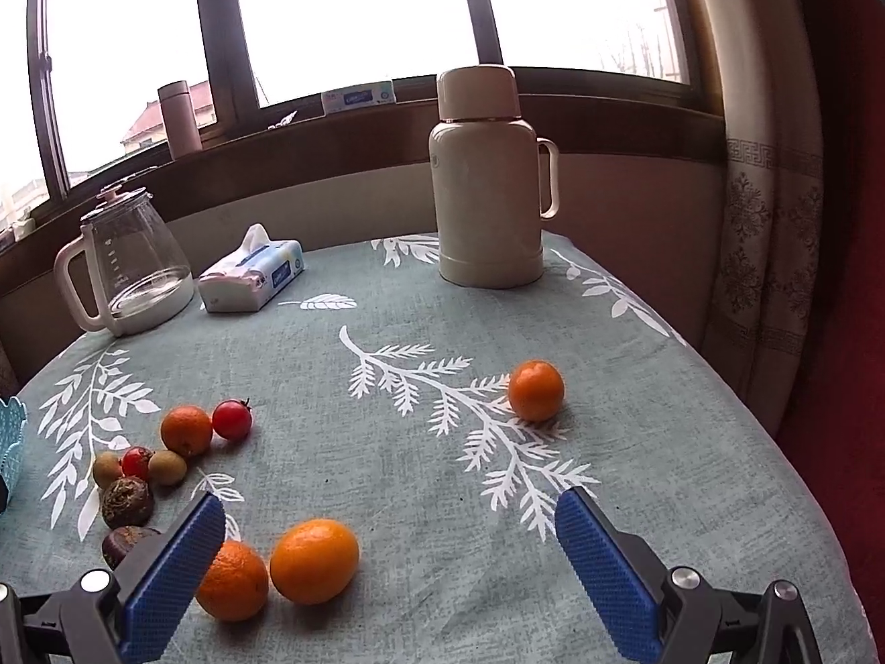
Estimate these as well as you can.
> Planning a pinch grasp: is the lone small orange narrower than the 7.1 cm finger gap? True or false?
true
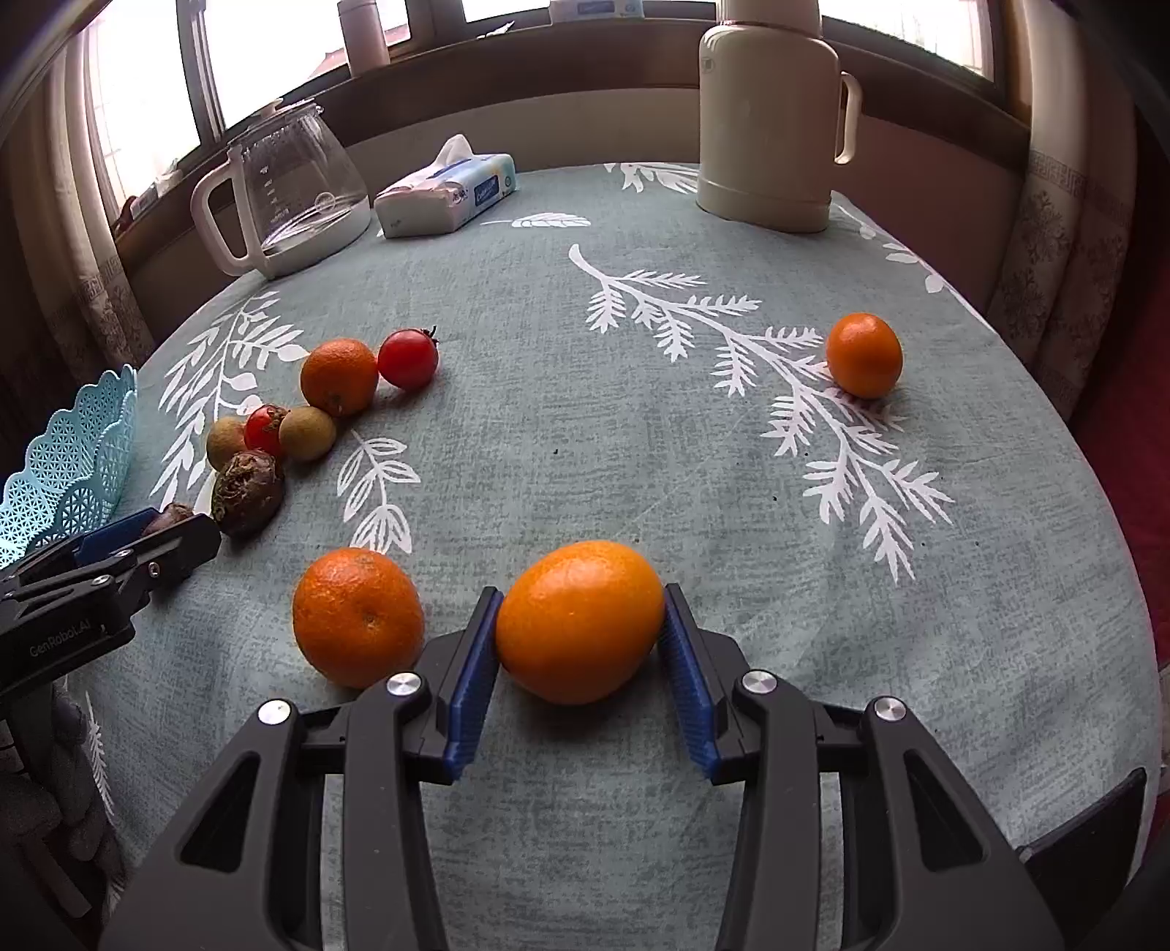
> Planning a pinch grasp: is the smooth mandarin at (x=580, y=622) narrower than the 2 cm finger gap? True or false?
false
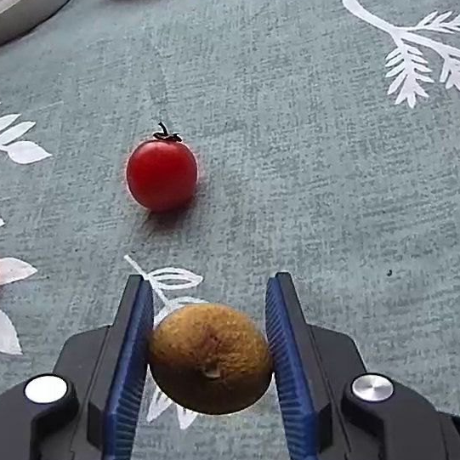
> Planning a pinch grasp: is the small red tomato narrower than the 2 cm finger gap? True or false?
false
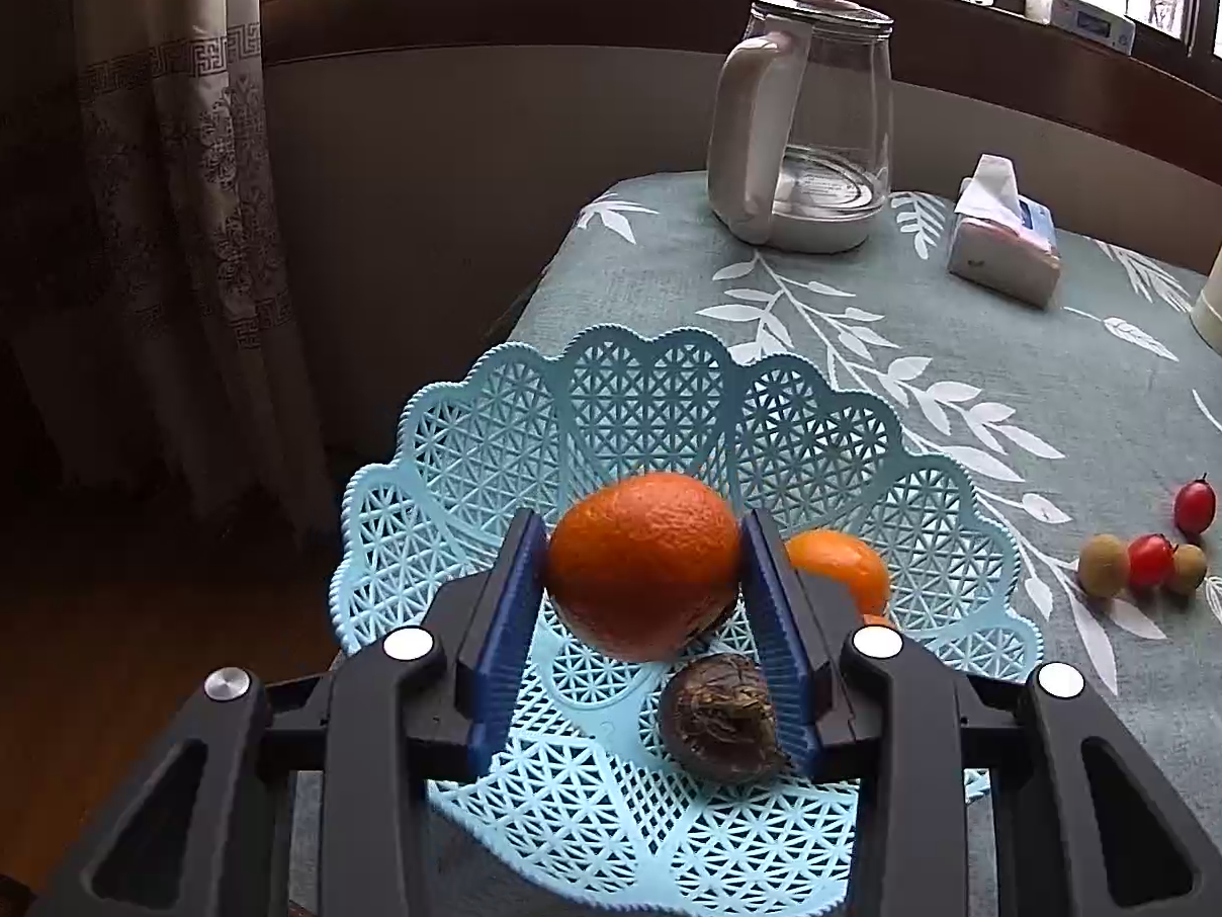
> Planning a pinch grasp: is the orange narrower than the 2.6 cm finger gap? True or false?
false
